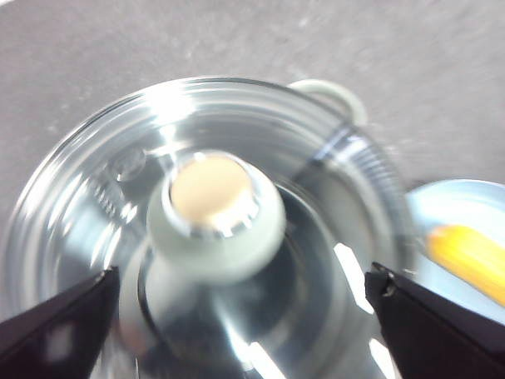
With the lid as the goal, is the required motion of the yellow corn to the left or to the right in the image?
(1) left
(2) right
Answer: 1
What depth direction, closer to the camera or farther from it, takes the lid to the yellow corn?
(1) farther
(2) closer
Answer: 1
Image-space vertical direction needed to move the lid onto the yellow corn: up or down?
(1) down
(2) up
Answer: 1
